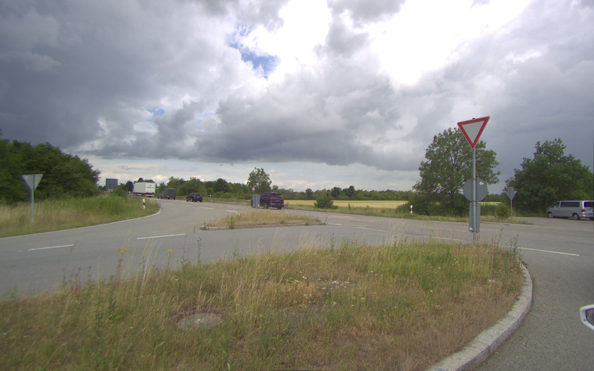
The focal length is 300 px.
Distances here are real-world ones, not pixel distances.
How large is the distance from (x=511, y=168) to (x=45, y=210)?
4704 centimetres

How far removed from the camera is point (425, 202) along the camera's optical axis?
31.8m

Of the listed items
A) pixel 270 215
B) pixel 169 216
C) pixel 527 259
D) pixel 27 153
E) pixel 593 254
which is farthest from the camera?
pixel 27 153

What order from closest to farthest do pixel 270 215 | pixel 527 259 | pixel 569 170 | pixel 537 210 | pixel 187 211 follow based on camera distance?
pixel 527 259
pixel 270 215
pixel 187 211
pixel 569 170
pixel 537 210

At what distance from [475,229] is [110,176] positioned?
6429 centimetres

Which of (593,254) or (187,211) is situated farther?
(187,211)

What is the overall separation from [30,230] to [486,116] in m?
15.7

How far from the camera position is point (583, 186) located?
52829mm

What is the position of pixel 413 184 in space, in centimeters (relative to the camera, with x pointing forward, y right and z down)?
(3306, 1243, -33)

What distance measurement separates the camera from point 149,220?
48.9ft

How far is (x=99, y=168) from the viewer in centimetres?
3621

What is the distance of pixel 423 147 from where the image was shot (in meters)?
31.0

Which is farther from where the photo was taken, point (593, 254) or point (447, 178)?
point (447, 178)

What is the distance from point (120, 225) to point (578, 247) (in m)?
16.4

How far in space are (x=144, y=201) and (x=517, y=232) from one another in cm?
2625

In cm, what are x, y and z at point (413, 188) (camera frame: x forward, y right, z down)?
(3299, 1240, 11)

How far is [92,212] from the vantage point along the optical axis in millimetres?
18048

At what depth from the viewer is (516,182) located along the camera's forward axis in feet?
130

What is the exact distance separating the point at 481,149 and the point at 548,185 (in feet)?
46.4

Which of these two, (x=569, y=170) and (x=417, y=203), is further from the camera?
(x=569, y=170)

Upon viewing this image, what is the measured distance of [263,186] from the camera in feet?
184

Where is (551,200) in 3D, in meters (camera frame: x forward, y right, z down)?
(42.22, 34.98, 1.69)

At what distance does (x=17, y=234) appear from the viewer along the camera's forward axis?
10438 millimetres
